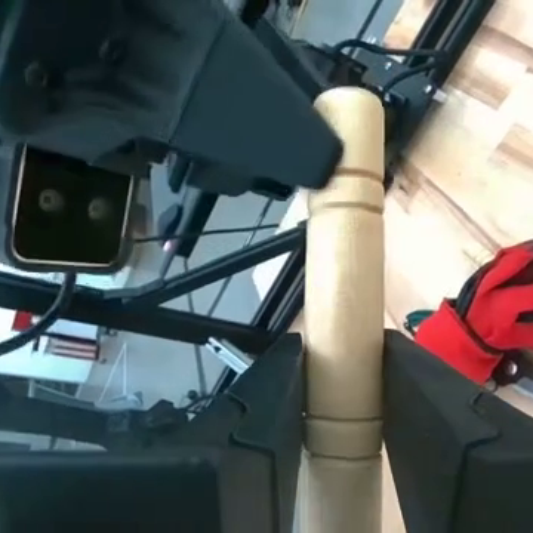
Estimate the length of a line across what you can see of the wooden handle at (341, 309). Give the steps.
True size ~ 1.6 cm
Edge pixels: (305, 309), (382, 310)
Size in the image = sqrt((382 - 305)**2 + (310 - 309)**2) = 77 px
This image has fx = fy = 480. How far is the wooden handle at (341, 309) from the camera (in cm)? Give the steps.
Distance from the camera = focal length * true size / size in the image = 480 * 1.6 / 77 = 10.0 cm
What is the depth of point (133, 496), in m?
0.035
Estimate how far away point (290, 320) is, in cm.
70.1
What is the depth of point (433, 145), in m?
0.535
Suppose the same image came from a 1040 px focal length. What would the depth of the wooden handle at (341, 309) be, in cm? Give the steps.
Distance from the camera = focal length * true size / size in the image = 1040 * 1.6 / 77 = 21.6 cm
